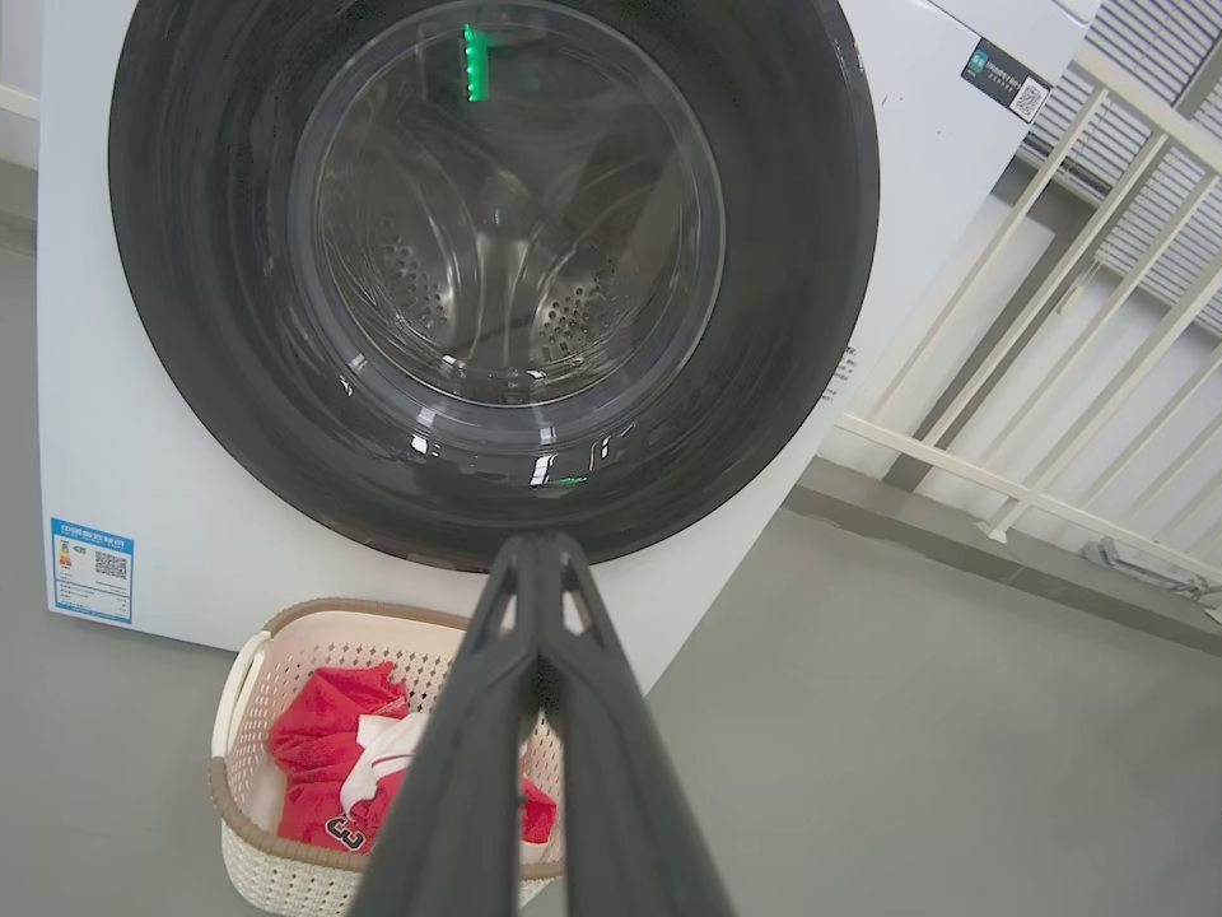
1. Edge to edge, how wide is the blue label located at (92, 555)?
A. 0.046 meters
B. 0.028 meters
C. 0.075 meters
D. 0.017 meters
C. 0.075 meters
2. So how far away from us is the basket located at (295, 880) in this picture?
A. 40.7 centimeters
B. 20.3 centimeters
A. 40.7 centimeters
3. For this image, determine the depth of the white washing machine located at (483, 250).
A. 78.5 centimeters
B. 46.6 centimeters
B. 46.6 centimeters
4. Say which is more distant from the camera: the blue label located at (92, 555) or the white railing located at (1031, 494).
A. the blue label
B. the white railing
B. the white railing
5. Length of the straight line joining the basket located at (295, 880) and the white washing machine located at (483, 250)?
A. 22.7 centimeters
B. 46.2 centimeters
B. 46.2 centimeters
